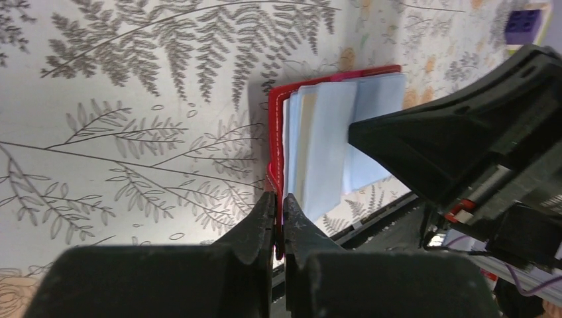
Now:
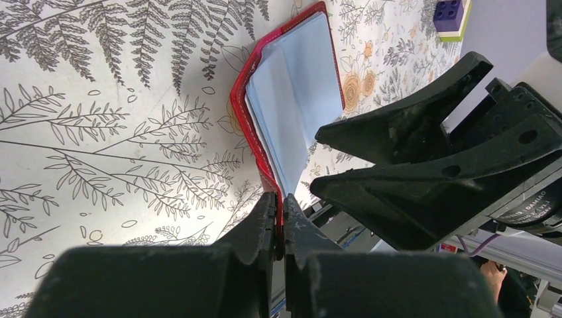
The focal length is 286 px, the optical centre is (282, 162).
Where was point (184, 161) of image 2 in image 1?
[234, 176]
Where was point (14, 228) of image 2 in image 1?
[75, 236]
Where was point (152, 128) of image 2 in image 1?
[208, 143]
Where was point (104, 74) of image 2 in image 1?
[168, 89]
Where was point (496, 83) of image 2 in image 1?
moved
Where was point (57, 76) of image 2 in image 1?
[126, 91]
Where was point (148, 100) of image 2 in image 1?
[207, 115]
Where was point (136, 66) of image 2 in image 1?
[199, 81]
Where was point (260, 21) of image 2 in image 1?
[324, 35]
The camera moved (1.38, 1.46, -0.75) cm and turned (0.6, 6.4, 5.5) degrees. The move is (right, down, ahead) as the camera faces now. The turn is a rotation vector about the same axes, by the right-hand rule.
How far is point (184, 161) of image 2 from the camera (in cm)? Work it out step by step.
Match in image 1: (234, 176)
Lens distortion: small
With the camera's turn undone = (234, 176) rotated by (-0.6, -6.4, -5.5) degrees = (202, 186)
Shift in y = 186 - 161 = 25 px
Pixels from centre = 186 - 162 = 24 px
Depth = (focal length * move down - pixels from centre * move ahead) / shift = (286 * 1.46 - 24 * (-0.75)) / 25 = (417.56 - (-18)) / 25 = 435.56 / 25 = 17.4 cm
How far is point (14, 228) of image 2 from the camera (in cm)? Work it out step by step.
Match in image 1: (75, 236)
Lens distortion: small
With the camera's turn undone = (75, 236) rotated by (-0.6, -6.4, -5.5) degrees = (30, 269)
Shift in y = 269 - 228 = 41 px
Pixels from centre = 269 - 162 = 107 px
Depth = (focal length * move down - pixels from centre * move ahead) / shift = (286 * 1.46 - 107 * (-0.75)) / 41 = (417.56 - (-80.25)) / 41 = 497.81 / 41 = 12.1 cm
